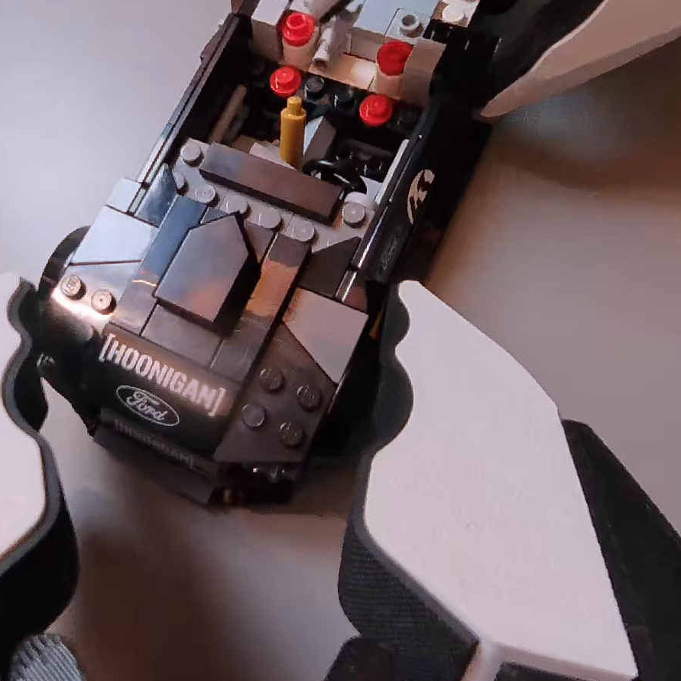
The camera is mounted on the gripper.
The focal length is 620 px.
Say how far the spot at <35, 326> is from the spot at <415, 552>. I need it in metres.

0.082 metres

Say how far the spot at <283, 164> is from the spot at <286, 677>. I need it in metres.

0.115 metres

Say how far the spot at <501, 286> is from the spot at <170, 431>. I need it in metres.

0.087 metres

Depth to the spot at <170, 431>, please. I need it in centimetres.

11.8 centimetres

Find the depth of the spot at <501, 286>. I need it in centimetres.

15.8 centimetres

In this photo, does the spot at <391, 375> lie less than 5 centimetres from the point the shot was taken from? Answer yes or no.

no

